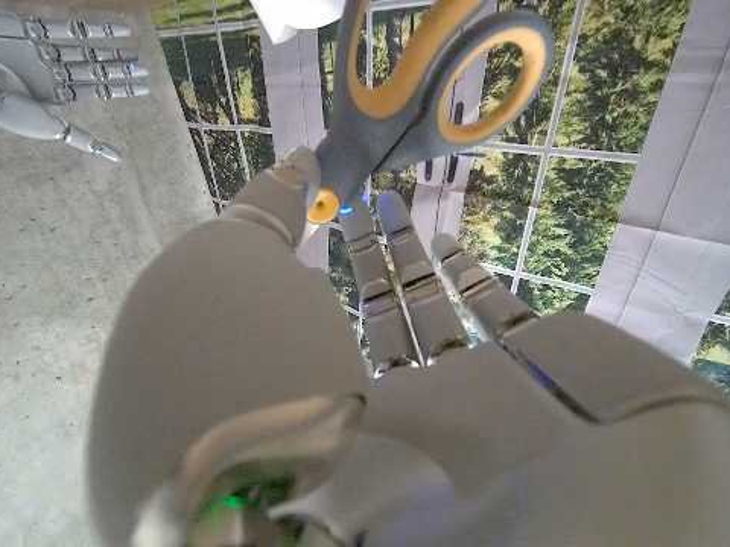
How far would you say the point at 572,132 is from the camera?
52.8 centimetres

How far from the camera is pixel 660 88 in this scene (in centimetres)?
46.9

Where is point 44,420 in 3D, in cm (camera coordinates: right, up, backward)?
(-78.2, -33.0, -78.3)

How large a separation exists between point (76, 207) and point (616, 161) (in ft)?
3.591

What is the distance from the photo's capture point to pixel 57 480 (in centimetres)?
82.4

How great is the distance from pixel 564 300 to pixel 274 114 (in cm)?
71.2

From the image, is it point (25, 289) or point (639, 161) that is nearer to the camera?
point (639, 161)

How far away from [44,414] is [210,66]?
2.896 feet

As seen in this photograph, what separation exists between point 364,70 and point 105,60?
1.391 feet

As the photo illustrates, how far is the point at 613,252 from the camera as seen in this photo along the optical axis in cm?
55.1

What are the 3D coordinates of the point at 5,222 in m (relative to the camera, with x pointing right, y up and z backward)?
(-0.756, 0.098, -0.678)

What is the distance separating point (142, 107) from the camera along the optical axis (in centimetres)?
88.6

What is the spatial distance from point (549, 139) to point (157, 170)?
3.184 ft

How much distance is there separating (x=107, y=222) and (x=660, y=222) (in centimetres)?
114.8

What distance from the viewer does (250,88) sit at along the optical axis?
0.805 metres

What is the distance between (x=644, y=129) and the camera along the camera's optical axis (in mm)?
488

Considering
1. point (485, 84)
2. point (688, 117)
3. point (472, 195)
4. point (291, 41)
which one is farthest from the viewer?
point (291, 41)

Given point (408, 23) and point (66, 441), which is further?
point (66, 441)

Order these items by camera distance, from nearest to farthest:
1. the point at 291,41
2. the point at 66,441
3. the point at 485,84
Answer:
the point at 485,84
the point at 291,41
the point at 66,441

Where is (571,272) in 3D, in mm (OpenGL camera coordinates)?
(347, 0, -590)

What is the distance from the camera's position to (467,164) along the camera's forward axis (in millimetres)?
619

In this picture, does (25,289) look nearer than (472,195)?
No

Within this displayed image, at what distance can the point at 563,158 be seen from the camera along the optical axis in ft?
1.779
